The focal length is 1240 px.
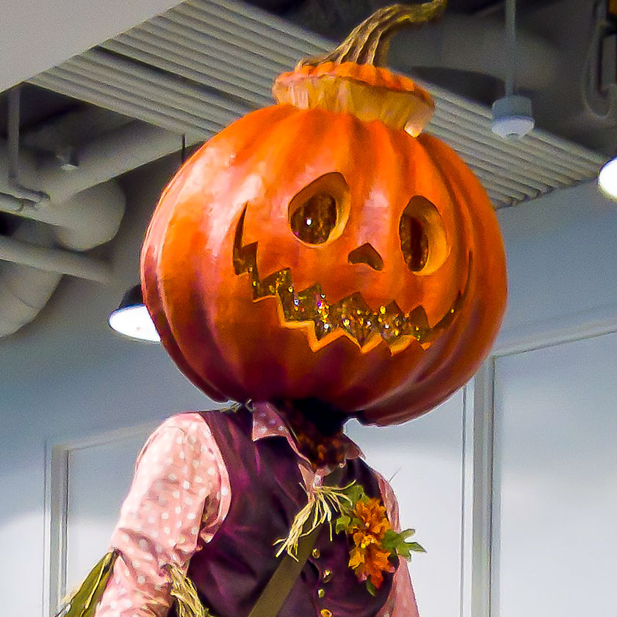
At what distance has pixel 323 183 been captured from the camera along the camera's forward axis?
1266 millimetres

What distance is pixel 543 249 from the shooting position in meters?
4.23

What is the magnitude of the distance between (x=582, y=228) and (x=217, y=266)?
3.06 metres

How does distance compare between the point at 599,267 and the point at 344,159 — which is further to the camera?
the point at 599,267

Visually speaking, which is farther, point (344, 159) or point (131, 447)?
point (131, 447)

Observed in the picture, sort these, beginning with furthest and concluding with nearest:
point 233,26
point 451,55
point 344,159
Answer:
point 451,55 → point 233,26 → point 344,159

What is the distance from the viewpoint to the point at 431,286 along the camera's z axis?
1263mm

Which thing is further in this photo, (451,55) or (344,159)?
(451,55)

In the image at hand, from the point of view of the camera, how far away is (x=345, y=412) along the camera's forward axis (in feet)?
4.35

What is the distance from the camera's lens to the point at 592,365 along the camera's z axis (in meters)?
4.00

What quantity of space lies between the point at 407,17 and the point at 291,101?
16cm

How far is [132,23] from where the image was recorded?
3.06 metres

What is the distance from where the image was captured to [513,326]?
4230mm

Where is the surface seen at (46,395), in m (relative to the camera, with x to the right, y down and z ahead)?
(-1.32, 0.44, 6.26)

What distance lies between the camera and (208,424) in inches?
51.1

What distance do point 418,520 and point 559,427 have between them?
66cm

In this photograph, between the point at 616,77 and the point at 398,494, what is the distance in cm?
164

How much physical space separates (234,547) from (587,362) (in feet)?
9.61

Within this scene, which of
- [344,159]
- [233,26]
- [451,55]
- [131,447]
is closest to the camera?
[344,159]

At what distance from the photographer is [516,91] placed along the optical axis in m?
4.02

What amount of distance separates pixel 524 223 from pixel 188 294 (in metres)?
3.21

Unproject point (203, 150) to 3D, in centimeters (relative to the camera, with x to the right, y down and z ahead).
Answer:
(-11, -17, 133)

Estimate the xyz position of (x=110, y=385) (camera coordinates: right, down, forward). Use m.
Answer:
(-0.93, 0.36, 5.86)
